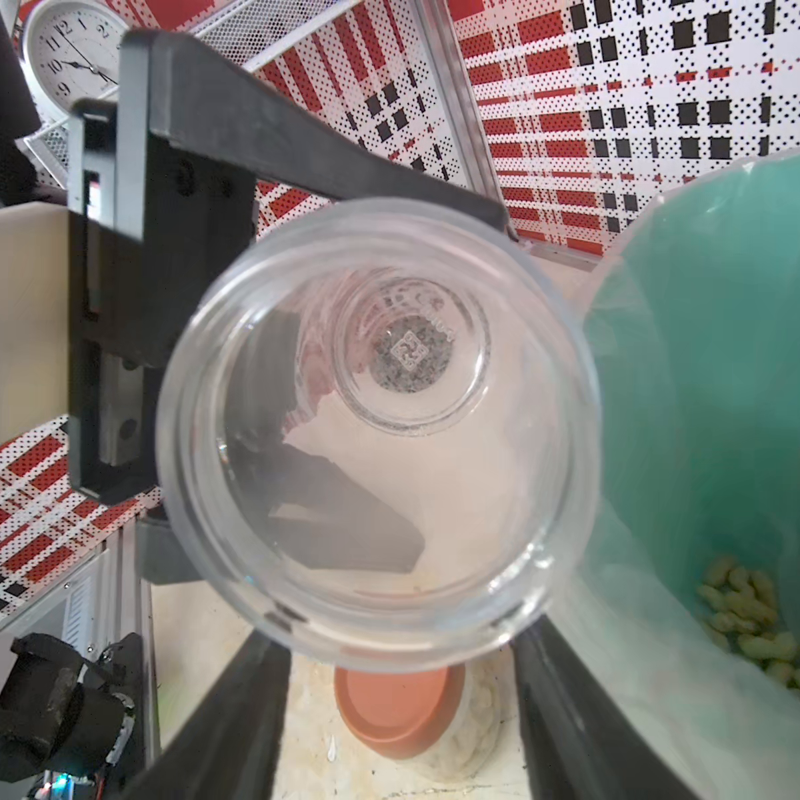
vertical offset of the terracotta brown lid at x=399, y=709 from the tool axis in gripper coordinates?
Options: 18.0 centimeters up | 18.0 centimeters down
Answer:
18.0 centimeters down
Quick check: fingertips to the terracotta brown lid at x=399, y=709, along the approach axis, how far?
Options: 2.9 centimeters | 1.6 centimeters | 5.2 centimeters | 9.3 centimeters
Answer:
9.3 centimeters
